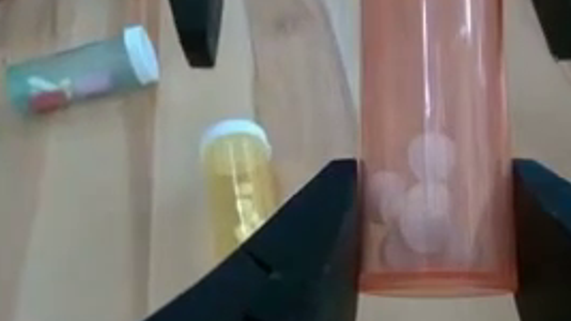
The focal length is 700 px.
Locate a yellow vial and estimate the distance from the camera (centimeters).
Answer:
(234, 174), 26.8 centimeters

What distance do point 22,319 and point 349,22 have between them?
189 mm

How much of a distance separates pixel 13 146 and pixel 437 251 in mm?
272

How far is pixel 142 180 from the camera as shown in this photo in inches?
11.61

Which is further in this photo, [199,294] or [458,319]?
[458,319]

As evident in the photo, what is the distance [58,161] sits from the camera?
31.1 centimetres

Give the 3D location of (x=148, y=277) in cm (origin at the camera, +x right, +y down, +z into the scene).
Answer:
(-4.7, 4.0, 26.3)

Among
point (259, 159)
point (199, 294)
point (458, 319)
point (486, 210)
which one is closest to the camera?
point (199, 294)

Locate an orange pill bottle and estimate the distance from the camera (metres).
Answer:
(433, 135), 0.091 metres

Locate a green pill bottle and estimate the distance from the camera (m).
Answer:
(82, 71), 0.327 m

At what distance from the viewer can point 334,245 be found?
77mm

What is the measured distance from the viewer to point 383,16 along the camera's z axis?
0.10m

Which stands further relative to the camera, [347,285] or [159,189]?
[159,189]

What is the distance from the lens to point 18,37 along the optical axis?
381 millimetres

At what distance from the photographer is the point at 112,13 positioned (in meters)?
0.38

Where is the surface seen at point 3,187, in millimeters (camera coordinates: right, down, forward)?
(-115, 10, 308)

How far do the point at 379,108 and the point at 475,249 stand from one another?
0.076 ft

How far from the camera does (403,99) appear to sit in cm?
9.3

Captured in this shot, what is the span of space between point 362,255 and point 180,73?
0.841ft

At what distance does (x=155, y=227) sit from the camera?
0.910 feet
